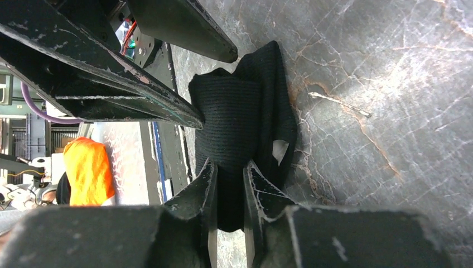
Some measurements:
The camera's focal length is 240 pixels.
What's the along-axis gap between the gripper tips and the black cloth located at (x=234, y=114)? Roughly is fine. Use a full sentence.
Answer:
Counting only the direction the gripper points, the black cloth located at (x=234, y=114) is ahead of the jaw tips by 10 mm.
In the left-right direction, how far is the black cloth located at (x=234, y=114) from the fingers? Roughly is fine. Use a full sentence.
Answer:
For the fingers to line up with the black cloth located at (x=234, y=114), the hand should shift 1 mm right.
